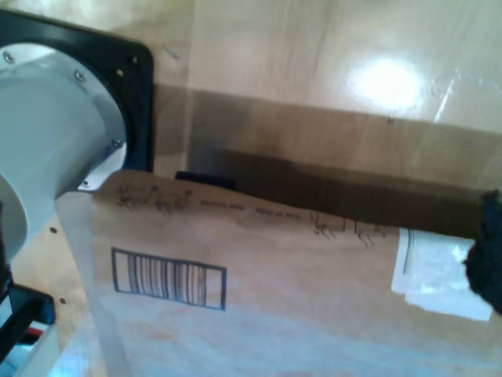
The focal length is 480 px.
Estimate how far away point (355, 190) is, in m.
0.361
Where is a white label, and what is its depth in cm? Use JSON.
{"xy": [435, 271], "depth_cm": 27.0}
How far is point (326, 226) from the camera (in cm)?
27.8
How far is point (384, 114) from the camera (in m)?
0.324
